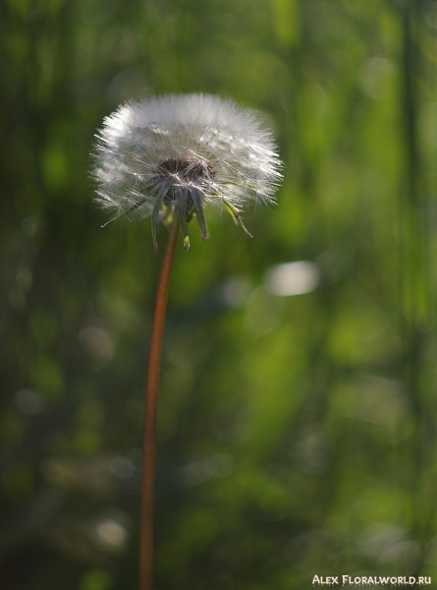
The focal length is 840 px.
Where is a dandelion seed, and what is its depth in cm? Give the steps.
Position in the image: (184, 159)
Edge pixels: (95, 163), (278, 157)
Apparent size = √((278 - 95)² + (163 - 157)²) = 183 px
Actual size ≈ 4.4 cm
Depth = focal length · actual size / apparent size = 840 · 4.4 / 183 = 20.2 cm
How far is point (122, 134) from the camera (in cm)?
20.2
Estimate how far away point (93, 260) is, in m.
0.295
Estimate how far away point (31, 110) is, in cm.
28.6
